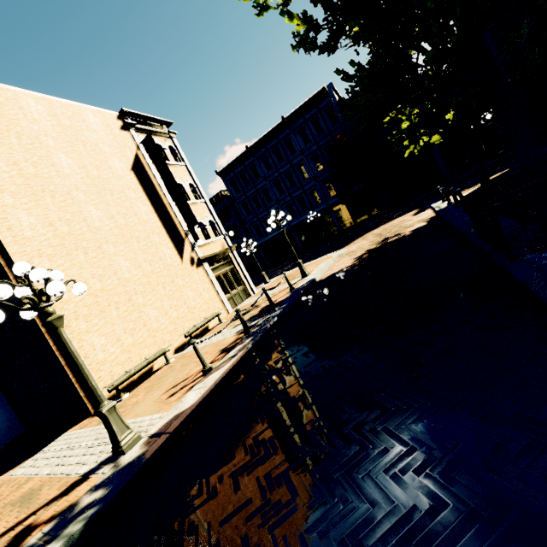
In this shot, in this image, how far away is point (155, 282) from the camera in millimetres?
11945

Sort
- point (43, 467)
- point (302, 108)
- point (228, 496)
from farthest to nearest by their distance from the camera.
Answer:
point (302, 108) > point (43, 467) > point (228, 496)

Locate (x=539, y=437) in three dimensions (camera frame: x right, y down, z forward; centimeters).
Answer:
(188, 115, 193)

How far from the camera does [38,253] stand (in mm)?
8852

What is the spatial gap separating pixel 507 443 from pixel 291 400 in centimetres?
250

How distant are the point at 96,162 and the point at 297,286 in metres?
10.3

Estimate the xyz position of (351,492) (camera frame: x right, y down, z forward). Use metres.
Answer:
(0.64, 1.78, 2.22)

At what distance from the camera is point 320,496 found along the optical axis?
91.8 inches

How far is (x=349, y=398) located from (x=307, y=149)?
29.2 m

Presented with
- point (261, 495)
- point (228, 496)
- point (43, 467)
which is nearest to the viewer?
point (261, 495)

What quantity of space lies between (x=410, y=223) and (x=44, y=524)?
52.0 feet

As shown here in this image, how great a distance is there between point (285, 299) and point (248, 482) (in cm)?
796

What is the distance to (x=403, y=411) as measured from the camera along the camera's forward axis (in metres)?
2.75

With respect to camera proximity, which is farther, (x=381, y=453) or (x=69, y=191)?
(x=69, y=191)

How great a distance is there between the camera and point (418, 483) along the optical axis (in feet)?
6.69

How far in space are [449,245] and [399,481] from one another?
6.72 m

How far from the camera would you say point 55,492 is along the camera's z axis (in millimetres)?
4645

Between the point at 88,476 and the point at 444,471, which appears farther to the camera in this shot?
the point at 88,476

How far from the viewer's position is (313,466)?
2666 millimetres

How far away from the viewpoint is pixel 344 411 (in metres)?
3.19

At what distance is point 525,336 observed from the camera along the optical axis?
289 cm

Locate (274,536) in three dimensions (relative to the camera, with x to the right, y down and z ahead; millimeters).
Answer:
(10, 2113, 2199)

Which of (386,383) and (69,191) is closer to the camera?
(386,383)
